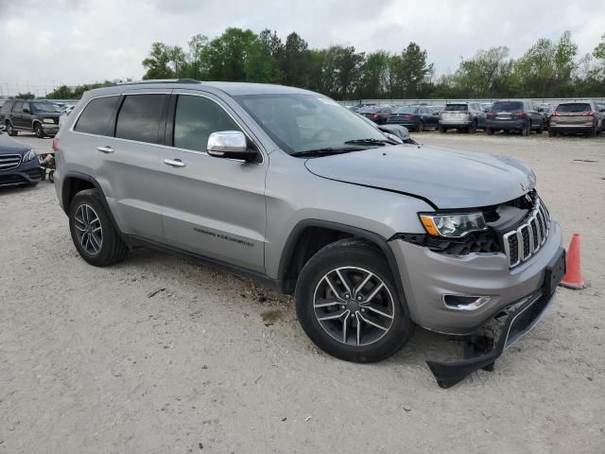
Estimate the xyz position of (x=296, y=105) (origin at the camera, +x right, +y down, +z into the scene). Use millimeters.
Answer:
(-51, -1009, 4117)

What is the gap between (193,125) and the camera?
13.1 feet

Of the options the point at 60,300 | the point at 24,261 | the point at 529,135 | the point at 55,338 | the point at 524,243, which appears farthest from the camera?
the point at 529,135

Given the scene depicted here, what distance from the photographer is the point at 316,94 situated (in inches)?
182

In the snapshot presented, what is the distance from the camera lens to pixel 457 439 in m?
2.56

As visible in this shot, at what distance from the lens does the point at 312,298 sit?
327 centimetres

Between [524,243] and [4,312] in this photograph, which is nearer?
[524,243]

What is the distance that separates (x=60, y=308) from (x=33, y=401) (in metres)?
1.37

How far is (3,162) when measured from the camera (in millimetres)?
9273

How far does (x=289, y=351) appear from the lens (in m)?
3.45

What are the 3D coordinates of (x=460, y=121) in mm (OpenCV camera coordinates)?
(7717, -5137, 24156)

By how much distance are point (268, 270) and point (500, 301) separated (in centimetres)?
155

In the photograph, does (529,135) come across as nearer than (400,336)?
No

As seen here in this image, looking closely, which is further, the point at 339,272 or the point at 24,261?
the point at 24,261

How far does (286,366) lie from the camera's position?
326 centimetres

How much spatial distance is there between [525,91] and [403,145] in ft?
228

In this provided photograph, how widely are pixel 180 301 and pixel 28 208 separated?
5.15m

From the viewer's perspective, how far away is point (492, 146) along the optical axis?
1803 cm

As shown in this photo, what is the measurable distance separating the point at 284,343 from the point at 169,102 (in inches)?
87.3

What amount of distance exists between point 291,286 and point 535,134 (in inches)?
929

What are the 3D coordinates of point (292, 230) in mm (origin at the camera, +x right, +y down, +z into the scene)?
(-66, 22, 3303)

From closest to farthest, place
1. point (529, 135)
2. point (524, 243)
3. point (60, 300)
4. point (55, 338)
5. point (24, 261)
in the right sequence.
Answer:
point (524, 243) < point (55, 338) < point (60, 300) < point (24, 261) < point (529, 135)

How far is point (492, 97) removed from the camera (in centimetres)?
6750
